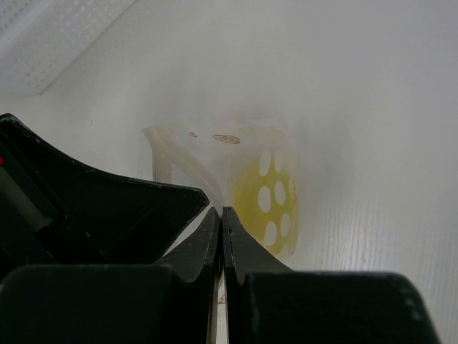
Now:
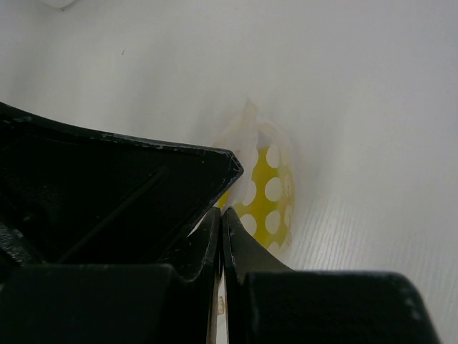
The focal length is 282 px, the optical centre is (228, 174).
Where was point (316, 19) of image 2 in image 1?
[253, 72]
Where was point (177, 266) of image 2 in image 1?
on the gripper
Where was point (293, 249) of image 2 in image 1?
hidden
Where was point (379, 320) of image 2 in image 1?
on the gripper
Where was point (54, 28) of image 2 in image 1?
[34, 110]
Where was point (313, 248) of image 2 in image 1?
hidden
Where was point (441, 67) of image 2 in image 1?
[372, 100]
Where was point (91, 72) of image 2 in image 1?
[67, 145]
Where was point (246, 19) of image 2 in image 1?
[192, 80]
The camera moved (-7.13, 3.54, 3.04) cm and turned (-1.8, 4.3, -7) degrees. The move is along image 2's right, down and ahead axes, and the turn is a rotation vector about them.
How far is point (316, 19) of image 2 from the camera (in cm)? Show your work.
Match in image 1: (253, 72)
Lens distortion: small
With the camera's turn undone = (253, 72) rotated by (1.8, -4.3, 7) degrees = (245, 65)
Shift in x = 245 - 316 = -71 px
Pixels from centre = 245 - 228 = 17 px
Depth = (focal length * move right - pixels from centre * move ahead) / shift = (282 * (-7.13) - 17 * 3.04) / (-71) = (-2010.66 - 51.68) / (-71) = -2062.34 / (-71) = 29.0 cm
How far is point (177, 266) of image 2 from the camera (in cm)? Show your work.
Match in image 1: it moves with the camera, so can't triangulate
Estimated depth ≈ 7.6 cm
